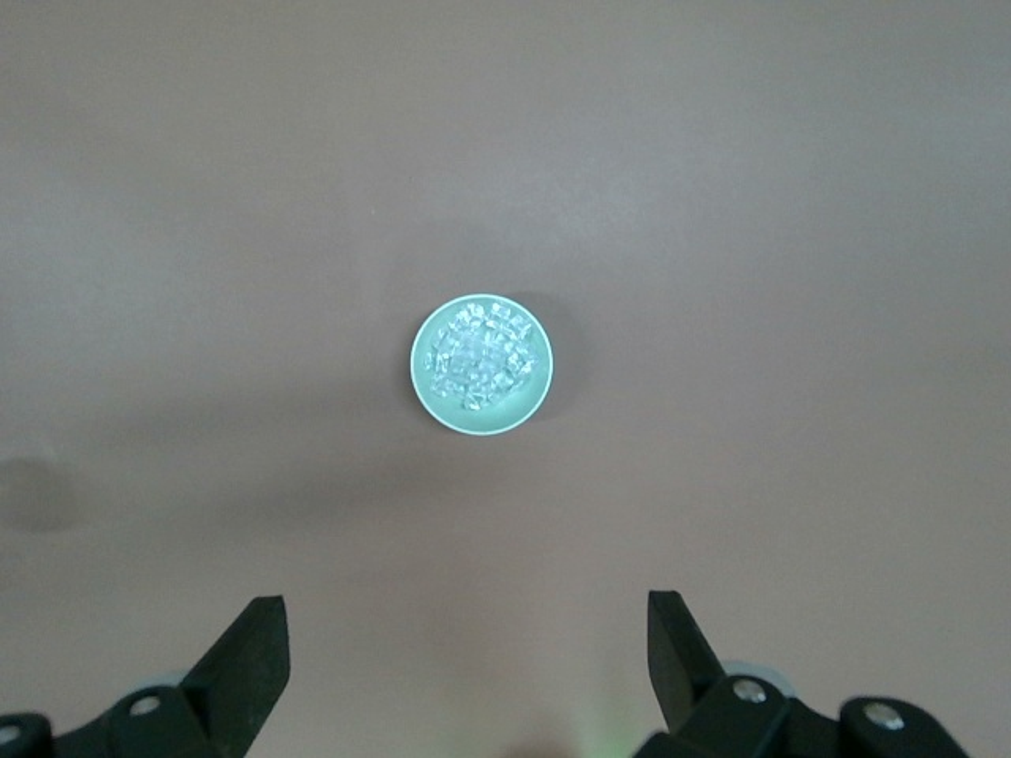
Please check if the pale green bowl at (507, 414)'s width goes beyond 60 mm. yes
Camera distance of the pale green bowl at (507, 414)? 24.0 in
